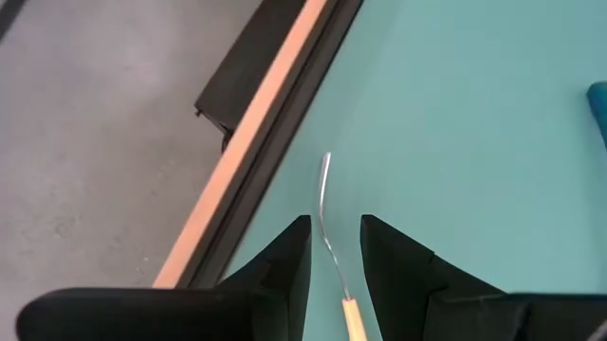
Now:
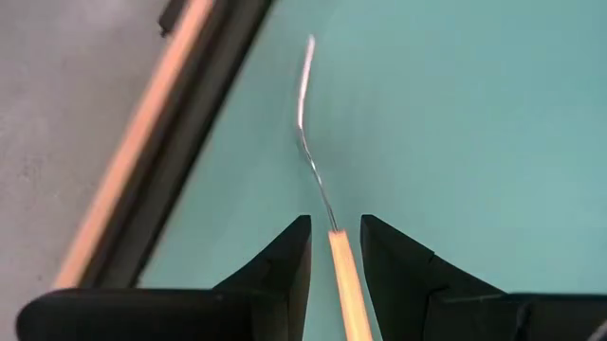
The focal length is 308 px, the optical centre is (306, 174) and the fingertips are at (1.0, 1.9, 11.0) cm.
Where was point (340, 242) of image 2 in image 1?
[351, 307]
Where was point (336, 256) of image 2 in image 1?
[348, 317]
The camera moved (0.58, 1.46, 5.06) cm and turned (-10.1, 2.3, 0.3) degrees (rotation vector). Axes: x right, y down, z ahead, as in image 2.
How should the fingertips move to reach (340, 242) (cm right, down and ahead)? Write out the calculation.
Match in image 1: (351, 307)
Lens distortion: small
With the camera's turn undone = (351, 307) rotated by (10.1, -2.3, -0.3) degrees = (337, 246)
Shift in y = 246 − 242 = 4 px, too small to triangulate
Depth by eye ≈ 14.9 cm
Right of the camera = (x − centre x) × depth / focal length = (340 − 306) × 14.9 / 308 = 1.6 cm
Down from the camera = (y − centre y) × depth / focal length = (242 − 174) × 14.9 / 308 = 3.3 cm
Offset = (right, down, depth) − fingertips = (1.6, 3.3, 14.9) − (1.0, 1.9, 11.0) = (0.6, 1.4, 3.9) cm
If I closed now, would that point be between the fingertips? no
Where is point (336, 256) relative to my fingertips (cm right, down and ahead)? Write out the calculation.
Match in image 1: (348, 317)
Lens distortion: small
With the camera's turn undone = (348, 317) rotated by (10.1, -2.3, -0.3) degrees = (334, 255)
Shift in x = 334 − 336 = -2 px, too small to triangulate
Depth by eye ≈ 14.9 cm
Right of the camera = (x − centre x) × depth / focal length = (336 − 306) × 14.9 / 308 = 1.5 cm
Down from the camera = (y − centre y) × depth / focal length = (256 − 174) × 14.9 / 308 = 4.0 cm
Offset = (right, down, depth) − fingertips = (1.5, 4.0, 14.9) − (1.0, 1.9, 11.0) = (0.5, 2.1, 3.9) cm
If I closed now, would that point be between the fingertips? no
